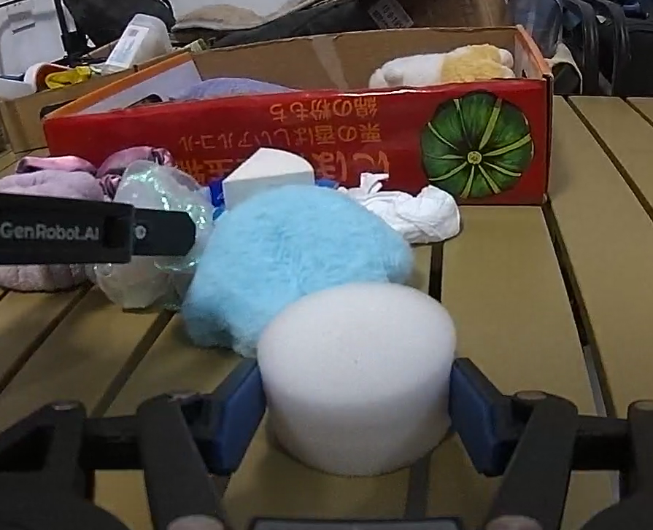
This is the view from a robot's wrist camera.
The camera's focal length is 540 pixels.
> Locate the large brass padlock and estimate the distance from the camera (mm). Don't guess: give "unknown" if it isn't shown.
unknown
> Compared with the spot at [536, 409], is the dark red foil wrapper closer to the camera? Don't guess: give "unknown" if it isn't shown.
unknown
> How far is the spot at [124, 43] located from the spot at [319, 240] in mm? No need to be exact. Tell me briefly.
The distance is about 442 millimeters.
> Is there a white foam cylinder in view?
yes
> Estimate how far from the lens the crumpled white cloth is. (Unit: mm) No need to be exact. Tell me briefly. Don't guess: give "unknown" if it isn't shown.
Roughly 255 millimeters.
